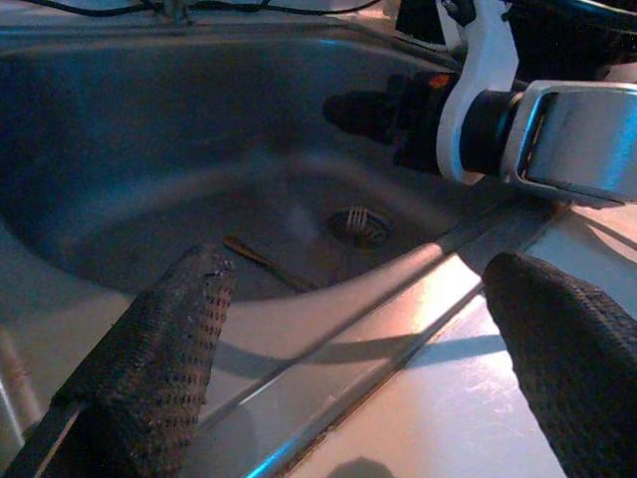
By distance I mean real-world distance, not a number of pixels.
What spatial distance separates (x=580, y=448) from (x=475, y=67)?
197 millimetres

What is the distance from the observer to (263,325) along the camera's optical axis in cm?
13.7

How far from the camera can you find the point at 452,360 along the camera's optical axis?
0.139m

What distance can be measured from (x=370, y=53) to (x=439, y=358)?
1.547 ft

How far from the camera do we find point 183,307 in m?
0.073

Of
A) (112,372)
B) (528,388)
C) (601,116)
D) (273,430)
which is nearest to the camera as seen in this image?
(112,372)

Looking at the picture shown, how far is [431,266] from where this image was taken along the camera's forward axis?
17.4cm

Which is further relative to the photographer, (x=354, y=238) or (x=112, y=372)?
(x=354, y=238)

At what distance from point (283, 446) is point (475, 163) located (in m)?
0.178

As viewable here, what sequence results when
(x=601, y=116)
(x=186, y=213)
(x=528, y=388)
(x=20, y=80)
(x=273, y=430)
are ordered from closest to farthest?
(x=528, y=388), (x=273, y=430), (x=601, y=116), (x=20, y=80), (x=186, y=213)

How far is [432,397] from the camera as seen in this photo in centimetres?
12.6

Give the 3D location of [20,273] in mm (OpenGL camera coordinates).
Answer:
(-108, -13, -142)

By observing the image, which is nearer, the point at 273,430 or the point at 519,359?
the point at 519,359

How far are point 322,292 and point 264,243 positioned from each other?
11.87 inches

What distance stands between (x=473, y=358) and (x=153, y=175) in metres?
0.405

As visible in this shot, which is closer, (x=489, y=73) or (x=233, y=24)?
(x=489, y=73)

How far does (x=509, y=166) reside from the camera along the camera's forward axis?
205 millimetres

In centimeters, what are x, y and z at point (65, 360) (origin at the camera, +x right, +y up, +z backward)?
(-7.6, -3.6, -11.8)

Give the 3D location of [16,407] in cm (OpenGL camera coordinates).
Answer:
(-8.0, -4.4, -10.4)

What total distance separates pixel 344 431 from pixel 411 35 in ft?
1.892

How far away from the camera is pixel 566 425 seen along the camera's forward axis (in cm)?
6.9

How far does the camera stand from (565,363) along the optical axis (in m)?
0.070

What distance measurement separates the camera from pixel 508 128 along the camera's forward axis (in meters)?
0.206
